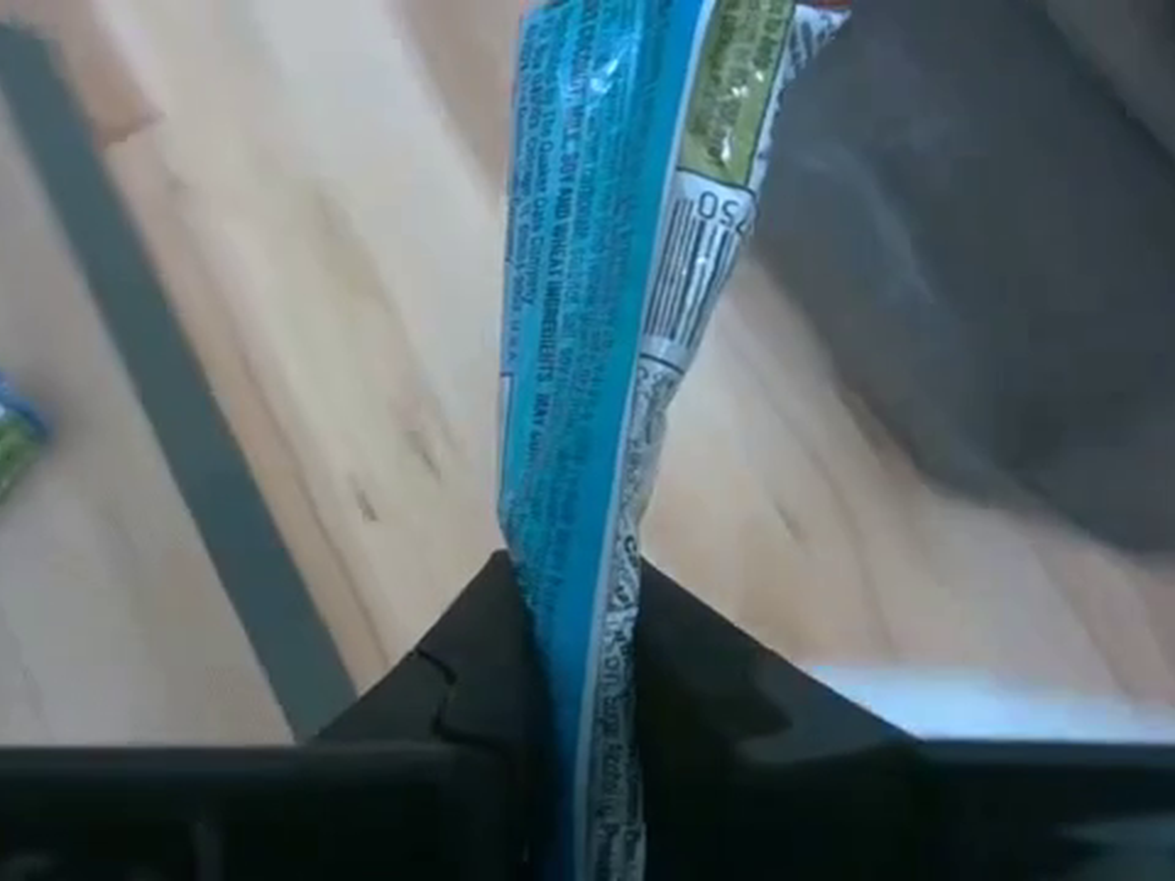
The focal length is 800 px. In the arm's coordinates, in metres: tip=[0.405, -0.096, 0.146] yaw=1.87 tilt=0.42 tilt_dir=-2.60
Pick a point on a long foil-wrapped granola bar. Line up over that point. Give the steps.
Long foil-wrapped granola bar: pixel (600, 321)
Going straight down, the gripper lands at: (564, 526)
Offset right in the picture ~ 0.005 m
Offset up in the picture ~ 0.029 m
Picture right, in the arm's axes = (cos(yaw), sin(yaw)) = (cos(1.87), sin(1.87)) = (-0.295, 0.956)
Picture up, in the arm's axes = (-sin(yaw), cos(yaw)) = (-0.956, -0.295)
Move = offset right * picture right + offset up * picture up = 0.005 * (-0.295, 0.956) + 0.029 * (-0.956, -0.295) = (-0.029, -0.004) m
Target = tip + move = (0.405, -0.096) + (-0.029, -0.004) = (0.376, -0.100) m
Distance to move = sqrt((-0.029)**2 + (-0.004)**2) = 0.029 m
Lined up before moving (within 0.02 m)? 0.029 >= 0.02, so no
